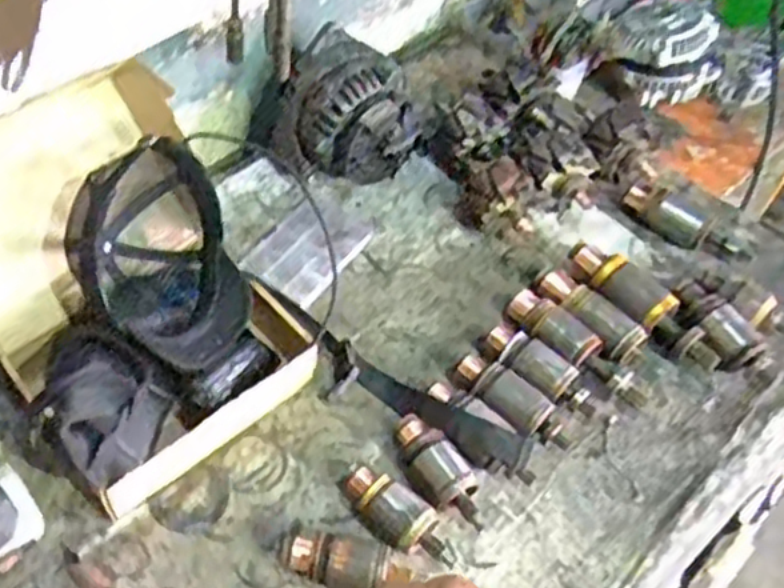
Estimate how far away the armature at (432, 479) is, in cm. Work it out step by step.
Edge pixels: (394, 430), (482, 526)
Actual span ~ 13.4 cm
Apparent span = sqrt((482 - 394)**2 + (526 - 430)**2) = 130 px
Focal length ~ 870 px
Distance = focal length * actual span / apparent span = 870 * 13.4 / 130 = 89.7 cm
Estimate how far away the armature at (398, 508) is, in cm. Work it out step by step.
Edge pixels: (344, 474), (455, 562)
Actual span ~ 14.1 cm
Apparent span = sqrt((455 - 344)**2 + (562 - 474)**2) = 142 px
Distance = focal length * actual span / apparent span = 870 * 14.1 / 142 = 86.4 cm
